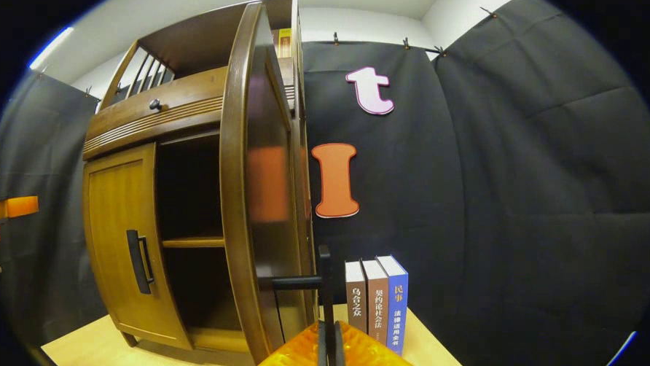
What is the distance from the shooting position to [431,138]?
912mm

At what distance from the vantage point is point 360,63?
995 millimetres

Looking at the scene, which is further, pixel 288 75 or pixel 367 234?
pixel 367 234

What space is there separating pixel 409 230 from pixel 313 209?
15.17 inches

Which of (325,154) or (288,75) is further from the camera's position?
(325,154)

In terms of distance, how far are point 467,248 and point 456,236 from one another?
3.40 inches

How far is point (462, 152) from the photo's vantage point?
90.7 centimetres

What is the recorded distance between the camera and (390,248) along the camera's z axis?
2.780ft

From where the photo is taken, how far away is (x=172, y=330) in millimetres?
339

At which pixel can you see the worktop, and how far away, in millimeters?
(428, 343), 430 millimeters

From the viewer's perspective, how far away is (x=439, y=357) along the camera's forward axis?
35.3cm

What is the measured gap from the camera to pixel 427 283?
822mm

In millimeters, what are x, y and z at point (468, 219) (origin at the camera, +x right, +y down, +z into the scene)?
(615, 155, 847)

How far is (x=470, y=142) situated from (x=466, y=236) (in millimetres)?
459

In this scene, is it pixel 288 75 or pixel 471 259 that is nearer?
pixel 288 75

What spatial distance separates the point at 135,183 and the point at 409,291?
39.82 inches

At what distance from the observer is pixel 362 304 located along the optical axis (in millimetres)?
396

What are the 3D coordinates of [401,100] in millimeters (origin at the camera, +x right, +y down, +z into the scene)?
(340, -428, 947)
